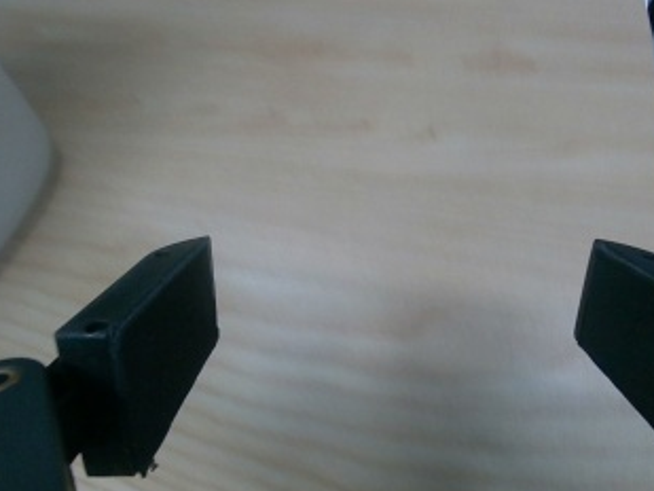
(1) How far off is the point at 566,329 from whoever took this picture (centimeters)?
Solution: 15.9 centimeters
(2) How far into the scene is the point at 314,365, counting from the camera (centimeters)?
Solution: 16.4 centimeters
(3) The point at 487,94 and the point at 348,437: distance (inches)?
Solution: 7.1 inches
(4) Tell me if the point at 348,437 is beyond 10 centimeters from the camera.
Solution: yes
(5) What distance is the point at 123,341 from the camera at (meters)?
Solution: 0.064 meters
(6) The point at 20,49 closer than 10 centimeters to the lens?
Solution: no
